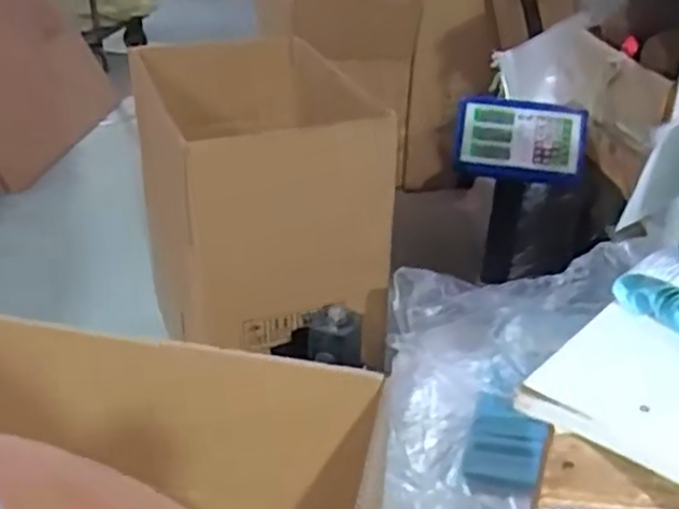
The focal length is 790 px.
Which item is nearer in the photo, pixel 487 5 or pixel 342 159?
pixel 342 159

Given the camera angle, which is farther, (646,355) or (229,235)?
(229,235)

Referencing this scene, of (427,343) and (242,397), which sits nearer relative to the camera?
(242,397)

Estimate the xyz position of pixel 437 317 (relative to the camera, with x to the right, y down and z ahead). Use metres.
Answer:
(0.147, 0.095, 1.180)

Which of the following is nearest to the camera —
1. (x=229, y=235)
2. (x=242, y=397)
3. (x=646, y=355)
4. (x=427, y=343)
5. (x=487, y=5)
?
(x=646, y=355)

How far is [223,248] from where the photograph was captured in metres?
1.447

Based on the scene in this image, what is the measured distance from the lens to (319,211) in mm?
1376

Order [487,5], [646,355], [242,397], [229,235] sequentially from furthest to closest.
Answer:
1. [487,5]
2. [229,235]
3. [242,397]
4. [646,355]

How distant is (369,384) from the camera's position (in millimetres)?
677

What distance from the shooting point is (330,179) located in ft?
4.302

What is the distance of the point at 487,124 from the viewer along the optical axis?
1478 millimetres

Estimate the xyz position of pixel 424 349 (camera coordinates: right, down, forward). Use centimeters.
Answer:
(11.9, 13.3, 110.4)

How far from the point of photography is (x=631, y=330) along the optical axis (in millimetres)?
619

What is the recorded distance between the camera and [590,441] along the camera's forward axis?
54.1 centimetres

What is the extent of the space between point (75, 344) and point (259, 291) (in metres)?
0.819

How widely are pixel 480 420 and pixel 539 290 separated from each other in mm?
374

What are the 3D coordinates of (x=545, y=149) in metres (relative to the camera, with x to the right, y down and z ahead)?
(0.381, -0.195, 1.473)

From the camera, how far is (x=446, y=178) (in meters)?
2.276

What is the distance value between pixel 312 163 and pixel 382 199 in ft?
0.522

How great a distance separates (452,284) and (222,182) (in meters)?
0.412

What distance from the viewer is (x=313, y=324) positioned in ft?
3.654

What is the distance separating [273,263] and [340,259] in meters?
0.125

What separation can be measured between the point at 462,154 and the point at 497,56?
12.66 inches
